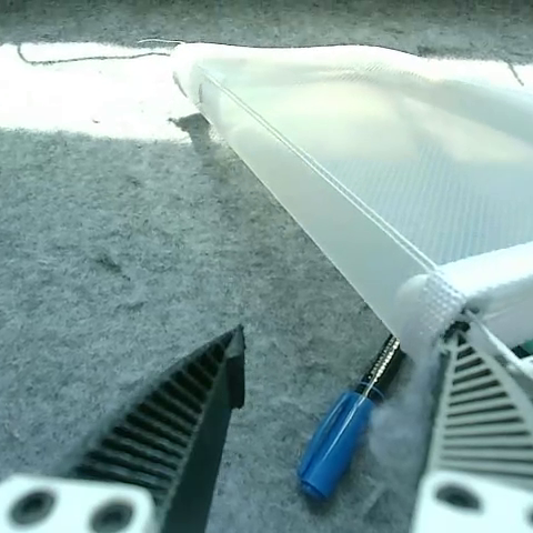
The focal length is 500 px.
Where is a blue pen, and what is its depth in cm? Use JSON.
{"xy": [337, 443], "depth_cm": 18.5}
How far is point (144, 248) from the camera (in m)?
0.241
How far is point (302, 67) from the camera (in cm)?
29.3
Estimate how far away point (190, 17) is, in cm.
33.8
